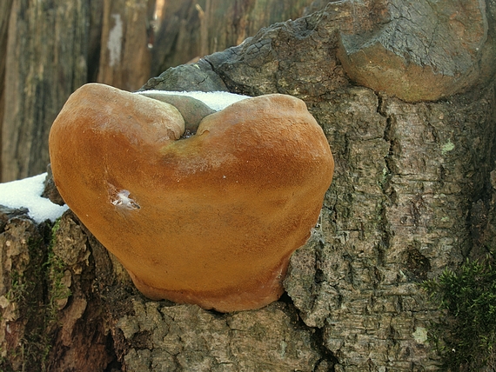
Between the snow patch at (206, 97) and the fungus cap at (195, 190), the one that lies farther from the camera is the snow patch.
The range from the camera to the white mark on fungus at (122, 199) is 39 centimetres.
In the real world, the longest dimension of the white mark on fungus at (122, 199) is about 2 centimetres.
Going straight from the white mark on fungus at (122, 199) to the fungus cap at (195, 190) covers 4 centimetres.
